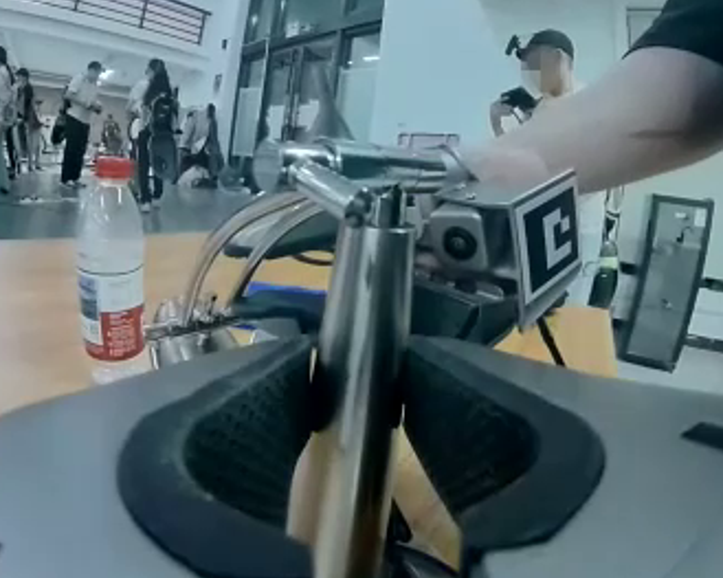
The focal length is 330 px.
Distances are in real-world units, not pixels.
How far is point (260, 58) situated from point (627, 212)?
17.792 feet

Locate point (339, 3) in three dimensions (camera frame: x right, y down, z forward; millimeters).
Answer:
(-293, -3750, 3319)

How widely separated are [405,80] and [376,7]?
1.302m

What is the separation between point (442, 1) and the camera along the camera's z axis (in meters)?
2.344

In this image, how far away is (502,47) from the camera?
221.8cm

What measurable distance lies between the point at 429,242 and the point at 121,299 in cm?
28.0

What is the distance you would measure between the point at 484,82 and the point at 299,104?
275.1cm

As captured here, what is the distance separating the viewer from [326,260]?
81.0 cm

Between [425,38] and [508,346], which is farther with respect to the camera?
[425,38]

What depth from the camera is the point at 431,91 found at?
271.4 cm

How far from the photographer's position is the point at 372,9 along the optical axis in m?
3.018

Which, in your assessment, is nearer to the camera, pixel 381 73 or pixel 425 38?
pixel 425 38

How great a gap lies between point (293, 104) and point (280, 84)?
0.515 meters

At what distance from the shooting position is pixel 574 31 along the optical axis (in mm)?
1846

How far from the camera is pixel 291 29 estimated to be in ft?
12.763

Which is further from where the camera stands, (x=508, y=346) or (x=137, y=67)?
(x=137, y=67)

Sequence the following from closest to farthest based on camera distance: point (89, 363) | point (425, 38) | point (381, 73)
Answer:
point (89, 363)
point (425, 38)
point (381, 73)

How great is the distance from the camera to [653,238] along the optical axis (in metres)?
1.647

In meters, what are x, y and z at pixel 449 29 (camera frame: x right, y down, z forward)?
(0.870, -2.371, 2.414)

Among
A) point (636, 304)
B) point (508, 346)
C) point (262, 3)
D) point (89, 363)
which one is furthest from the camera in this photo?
point (262, 3)

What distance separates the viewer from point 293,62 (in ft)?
13.096

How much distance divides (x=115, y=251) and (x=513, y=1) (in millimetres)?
3342

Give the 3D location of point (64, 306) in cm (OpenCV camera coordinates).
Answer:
(-42.6, 5.5, 40.3)
